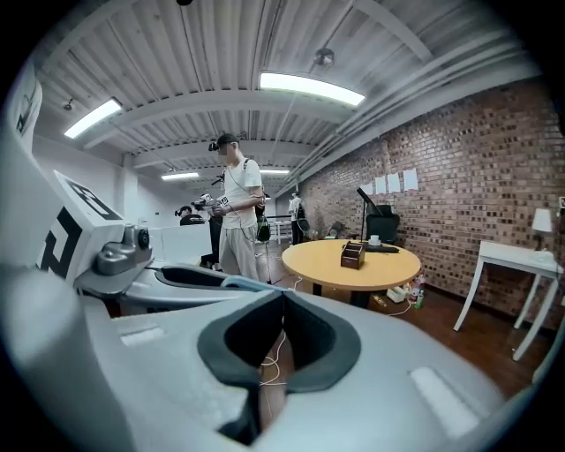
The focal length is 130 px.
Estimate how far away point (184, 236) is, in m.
0.838
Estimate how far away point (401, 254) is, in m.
0.763
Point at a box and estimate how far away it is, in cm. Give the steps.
Position in the image: (354, 255)
Endpoints: (341, 252), (364, 256)
Span in pixels = sqrt((364 - 341)^2 + (256 - 252)^2) = 23 px
True span ≈ 12.9 cm
Depth = focal length * true span / span in pixels = 130 * 12.9 / 23 = 72.9 cm
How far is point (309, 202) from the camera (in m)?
4.782
